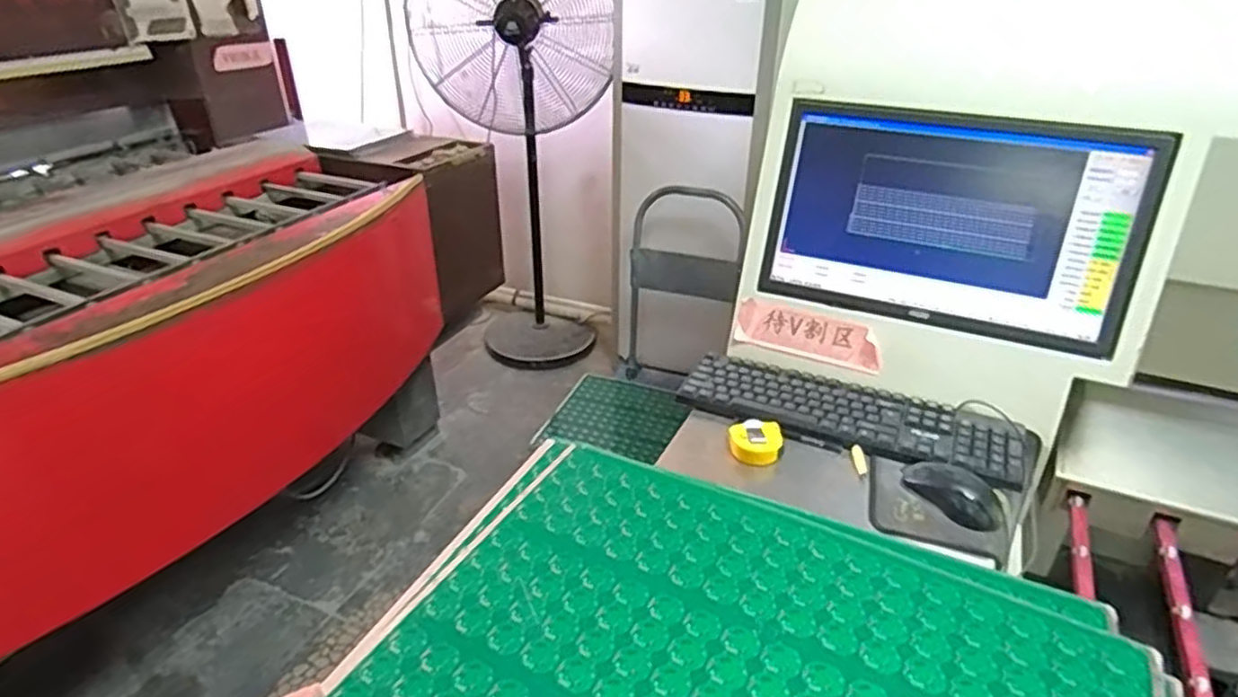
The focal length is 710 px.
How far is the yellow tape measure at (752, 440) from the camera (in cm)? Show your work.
Edge pixels: (727, 443), (784, 443)
Real size ≈ 7.0 cm
Size in pixels = 784 - 727 = 57 px
Depth = focal length × real size / size in pixels = 710 × 7.0 / 57 = 87.2 cm
